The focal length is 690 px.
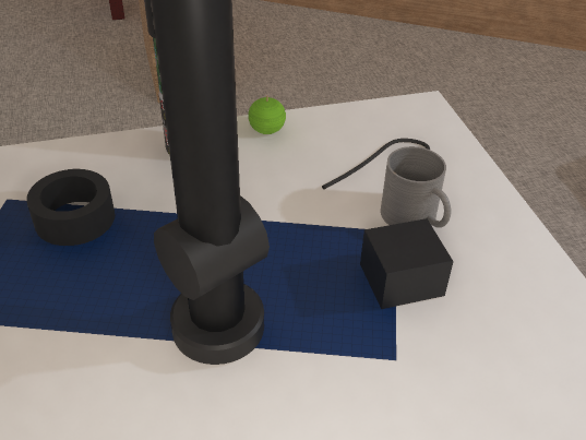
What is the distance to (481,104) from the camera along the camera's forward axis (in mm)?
2800

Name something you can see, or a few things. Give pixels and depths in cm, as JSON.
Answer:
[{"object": "box", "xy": [405, 263], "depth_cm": 85.7}, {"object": "mug", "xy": [410, 193], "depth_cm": 95.2}]

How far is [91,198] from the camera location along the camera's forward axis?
1024 millimetres

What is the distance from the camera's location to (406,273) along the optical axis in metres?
0.853

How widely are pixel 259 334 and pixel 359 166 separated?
0.380 metres

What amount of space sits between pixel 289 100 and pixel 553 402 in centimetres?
213.4

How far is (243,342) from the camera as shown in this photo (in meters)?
0.808

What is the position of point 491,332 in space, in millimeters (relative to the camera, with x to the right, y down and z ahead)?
(252, 142, 864)

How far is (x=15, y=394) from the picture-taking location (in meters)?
0.789

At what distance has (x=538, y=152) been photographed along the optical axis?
8.405 feet

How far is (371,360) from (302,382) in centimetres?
8.9

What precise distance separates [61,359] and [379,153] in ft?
1.916

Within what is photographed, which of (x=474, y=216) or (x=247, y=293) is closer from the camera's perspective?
(x=247, y=293)

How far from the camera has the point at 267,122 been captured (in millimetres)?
1135

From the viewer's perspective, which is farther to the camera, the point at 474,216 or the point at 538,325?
the point at 474,216

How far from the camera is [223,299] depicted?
77.9 cm

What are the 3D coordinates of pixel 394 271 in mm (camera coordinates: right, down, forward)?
(125, 63, 847)

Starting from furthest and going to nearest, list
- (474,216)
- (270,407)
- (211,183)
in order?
(474,216), (270,407), (211,183)
